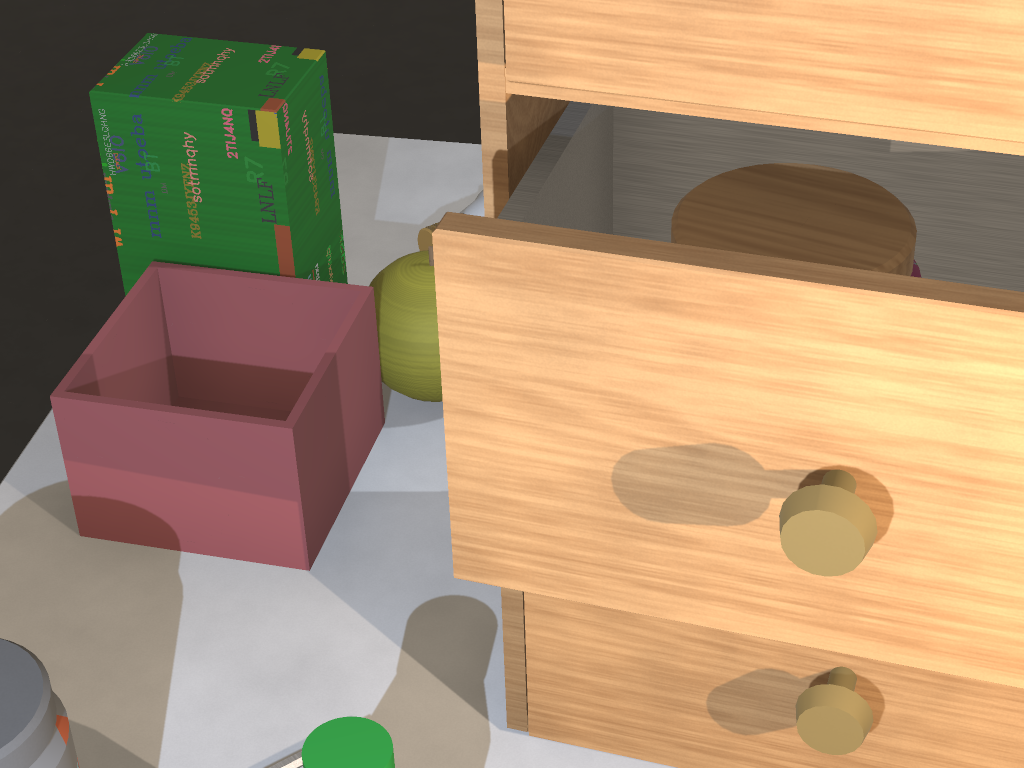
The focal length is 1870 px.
In the depth comparison of the bin at 219,456 and the spot at 15,41, the closer one is the bin at 219,456.
Relative to the camera, the box at 221,158 sits at a depth of 886 mm.
The spot at 809,708 has a depth from the camera of 661 mm.
